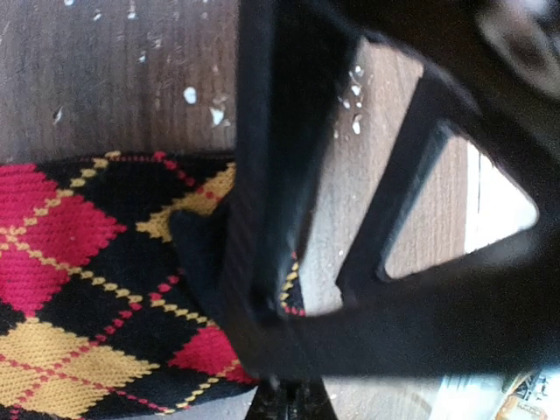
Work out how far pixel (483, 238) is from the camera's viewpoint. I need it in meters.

Depth: 0.191 meters.

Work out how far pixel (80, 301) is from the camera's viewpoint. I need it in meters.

Depth: 0.058 meters.

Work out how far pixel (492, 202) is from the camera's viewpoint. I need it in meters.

Depth: 0.194 meters.

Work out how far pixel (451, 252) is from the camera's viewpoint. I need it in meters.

Depth: 0.162 meters.

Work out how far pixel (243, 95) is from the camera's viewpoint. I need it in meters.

Depth: 0.042 meters.

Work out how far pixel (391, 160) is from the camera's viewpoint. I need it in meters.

Depth: 0.083 meters.

